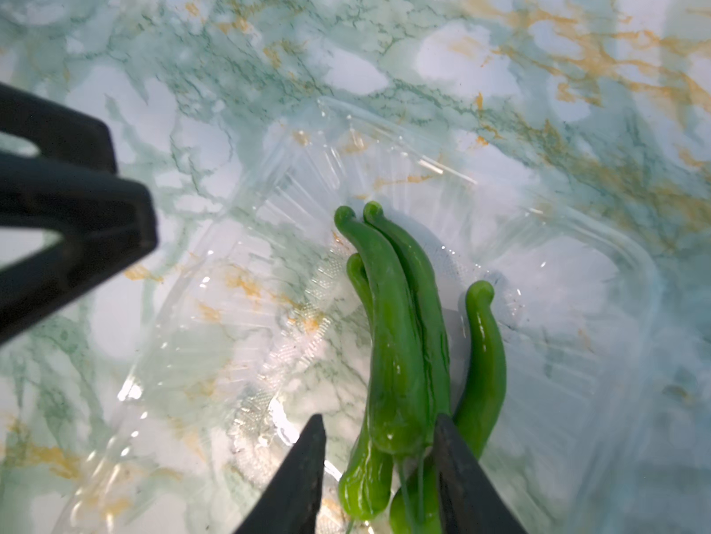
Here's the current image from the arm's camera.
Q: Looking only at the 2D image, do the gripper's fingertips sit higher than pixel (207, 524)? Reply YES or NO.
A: YES
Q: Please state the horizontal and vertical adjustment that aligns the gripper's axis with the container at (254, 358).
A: left: 61 millimetres, then down: 24 millimetres
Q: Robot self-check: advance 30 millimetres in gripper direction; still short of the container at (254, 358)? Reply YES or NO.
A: YES
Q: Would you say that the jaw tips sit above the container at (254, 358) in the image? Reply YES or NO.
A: NO
